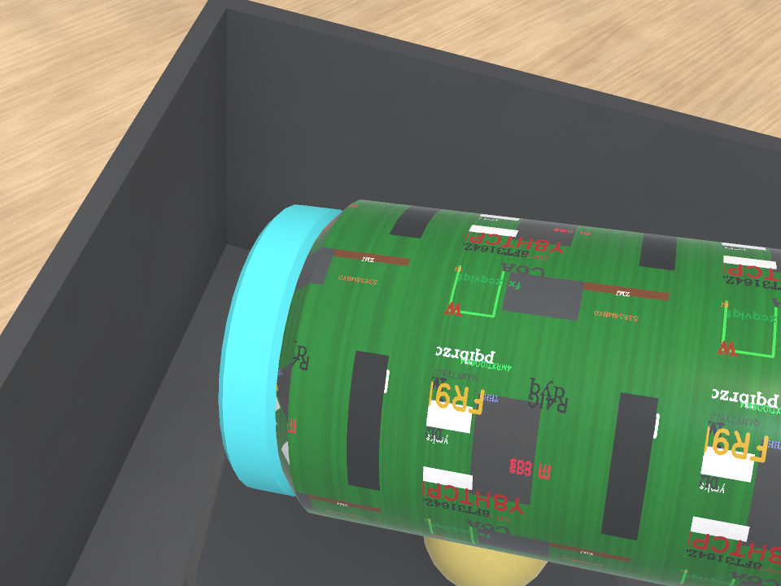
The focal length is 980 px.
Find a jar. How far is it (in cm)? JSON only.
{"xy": [515, 387], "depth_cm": 21.3}
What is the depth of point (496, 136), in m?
0.33
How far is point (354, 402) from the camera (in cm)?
22.2
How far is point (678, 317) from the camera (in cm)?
21.1
